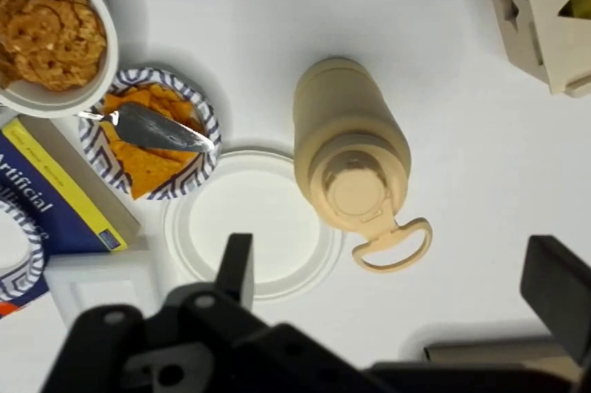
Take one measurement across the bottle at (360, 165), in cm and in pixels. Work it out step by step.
Physical span ≈ 8.4 cm
Edge pixels: (303, 196), (406, 141)
Apparent span = sqrt((406 - 303)^2 + (196 - 141)^2) = 117 px
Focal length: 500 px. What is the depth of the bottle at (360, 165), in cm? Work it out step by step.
Depth = focal length * physical span / apparent span = 500 * 8.4 / 117 = 35.9 cm
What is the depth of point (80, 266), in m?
0.580
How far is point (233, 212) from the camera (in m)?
0.622
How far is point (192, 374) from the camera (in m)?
0.116
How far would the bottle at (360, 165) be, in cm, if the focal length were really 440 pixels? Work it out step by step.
Depth = focal length * physical span / apparent span = 440 * 8.4 / 117 = 31.6 cm
